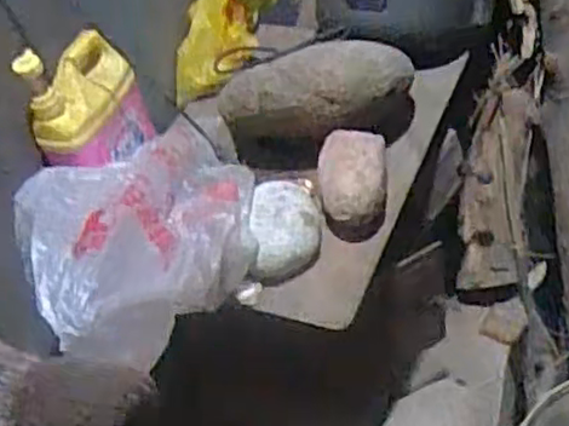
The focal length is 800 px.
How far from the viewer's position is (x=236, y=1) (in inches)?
52.82

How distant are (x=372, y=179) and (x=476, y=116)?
0.460 m

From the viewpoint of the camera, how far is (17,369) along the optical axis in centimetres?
37.3

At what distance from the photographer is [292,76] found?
0.993 metres

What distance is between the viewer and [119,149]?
103.0cm

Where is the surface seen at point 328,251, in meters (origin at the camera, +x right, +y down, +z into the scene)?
(0.055, 0.046, 0.981)

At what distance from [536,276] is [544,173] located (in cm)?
18.4

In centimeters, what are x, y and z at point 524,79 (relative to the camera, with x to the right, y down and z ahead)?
(40.1, -22.3, 130.6)

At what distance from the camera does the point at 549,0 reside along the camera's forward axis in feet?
4.177

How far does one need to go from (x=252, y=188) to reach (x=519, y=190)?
622 mm

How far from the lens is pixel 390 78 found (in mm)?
996

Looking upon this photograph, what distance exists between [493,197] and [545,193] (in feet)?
0.329

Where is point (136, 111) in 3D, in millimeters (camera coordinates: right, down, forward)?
(-188, -130, 1034)

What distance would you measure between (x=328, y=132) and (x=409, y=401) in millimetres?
507

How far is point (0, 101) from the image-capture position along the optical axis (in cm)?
95.8

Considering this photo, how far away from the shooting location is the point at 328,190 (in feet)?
3.129

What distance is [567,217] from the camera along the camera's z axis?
1.395 m
